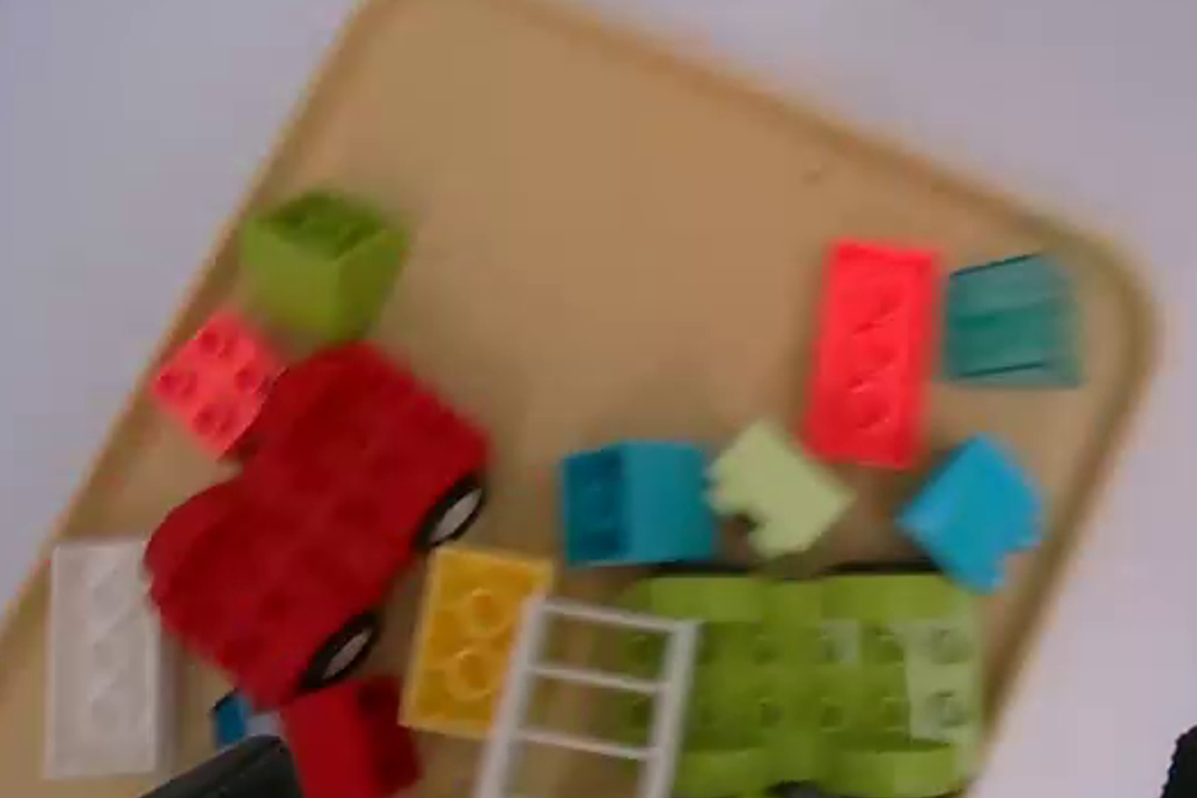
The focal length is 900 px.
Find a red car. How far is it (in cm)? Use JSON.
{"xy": [322, 521], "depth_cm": 24.1}
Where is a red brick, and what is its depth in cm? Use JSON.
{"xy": [874, 354], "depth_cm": 25.2}
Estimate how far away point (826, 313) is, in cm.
25.6
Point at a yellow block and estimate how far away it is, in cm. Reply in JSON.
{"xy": [450, 679], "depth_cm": 23.5}
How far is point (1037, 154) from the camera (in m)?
0.275
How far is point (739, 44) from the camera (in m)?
0.283
